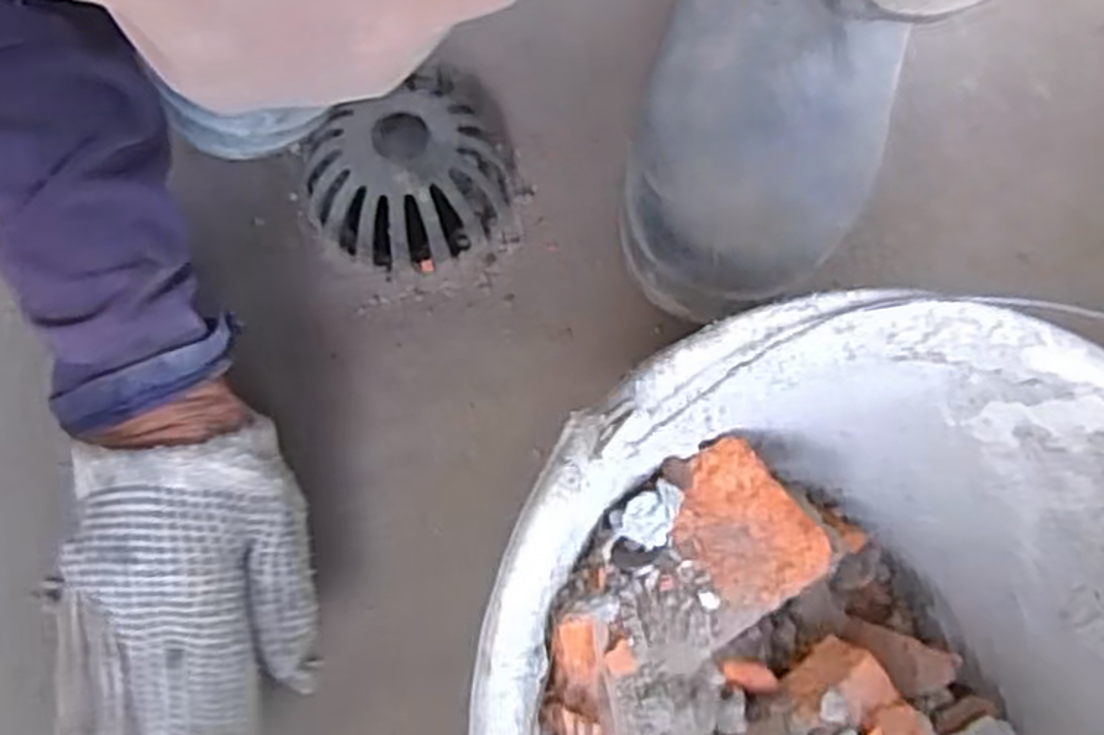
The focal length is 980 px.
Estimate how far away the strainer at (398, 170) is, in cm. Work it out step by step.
Opposite edges: (301, 172), (518, 172)
Actual span ≈ 10.9 cm
Apparent span = 518 − 301 = 217 px
Distance from the camera = focal length × actual span / apparent span = 980 × 10.9 / 217 = 49.2 cm
